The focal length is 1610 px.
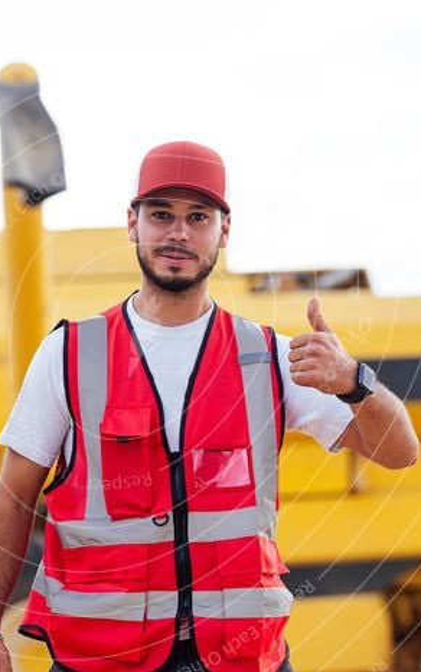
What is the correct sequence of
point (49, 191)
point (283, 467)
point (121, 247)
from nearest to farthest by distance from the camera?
point (49, 191)
point (121, 247)
point (283, 467)

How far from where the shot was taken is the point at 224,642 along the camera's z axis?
304cm

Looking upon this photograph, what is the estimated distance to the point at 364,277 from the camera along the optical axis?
25.3 feet

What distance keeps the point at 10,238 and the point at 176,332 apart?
265 centimetres

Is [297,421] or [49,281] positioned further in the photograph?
[49,281]

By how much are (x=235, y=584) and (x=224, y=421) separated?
31 centimetres

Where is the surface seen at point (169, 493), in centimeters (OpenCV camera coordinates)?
(-8, 30, 309)

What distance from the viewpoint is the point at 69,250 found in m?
6.54

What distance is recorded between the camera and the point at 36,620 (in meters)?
3.13

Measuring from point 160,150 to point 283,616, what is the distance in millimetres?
943

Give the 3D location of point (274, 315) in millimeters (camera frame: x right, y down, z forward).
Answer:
(311, -101, 7849)

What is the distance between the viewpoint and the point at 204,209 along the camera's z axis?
318cm

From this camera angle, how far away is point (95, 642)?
3058 millimetres

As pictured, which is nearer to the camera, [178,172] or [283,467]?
[178,172]

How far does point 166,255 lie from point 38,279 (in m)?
3.16

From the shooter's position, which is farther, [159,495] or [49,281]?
[49,281]

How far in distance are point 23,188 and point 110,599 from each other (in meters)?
1.73

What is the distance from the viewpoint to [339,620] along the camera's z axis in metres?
8.30

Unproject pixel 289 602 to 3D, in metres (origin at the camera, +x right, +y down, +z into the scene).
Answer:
(0.15, 0.52, 3.17)

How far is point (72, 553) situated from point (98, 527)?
0.25 feet

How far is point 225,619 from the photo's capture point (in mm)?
3044

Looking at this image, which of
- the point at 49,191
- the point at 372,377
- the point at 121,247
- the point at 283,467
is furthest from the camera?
the point at 283,467

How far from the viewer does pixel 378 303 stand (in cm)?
832
